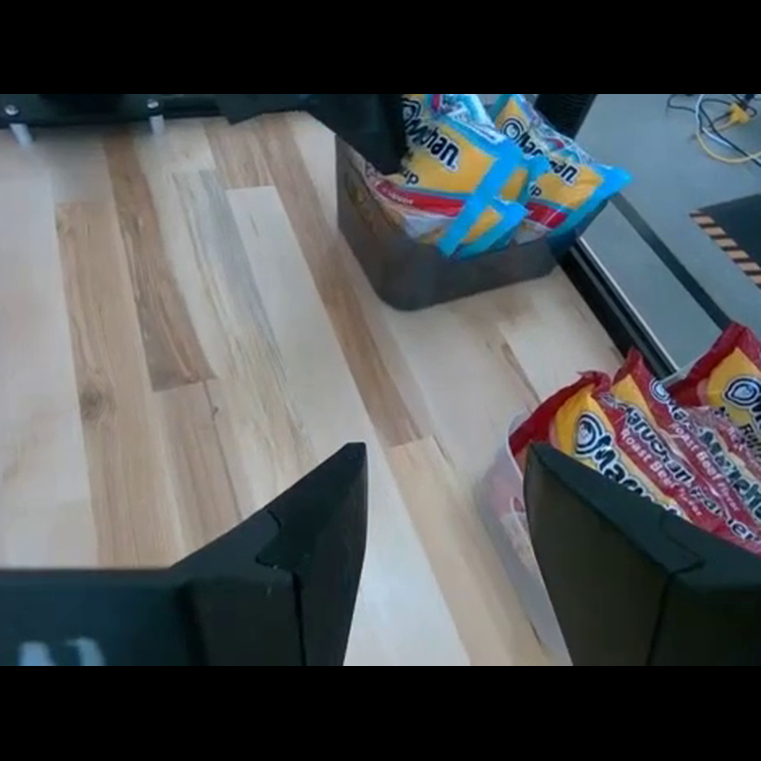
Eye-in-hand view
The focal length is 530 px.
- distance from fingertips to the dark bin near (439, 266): 11.5 in
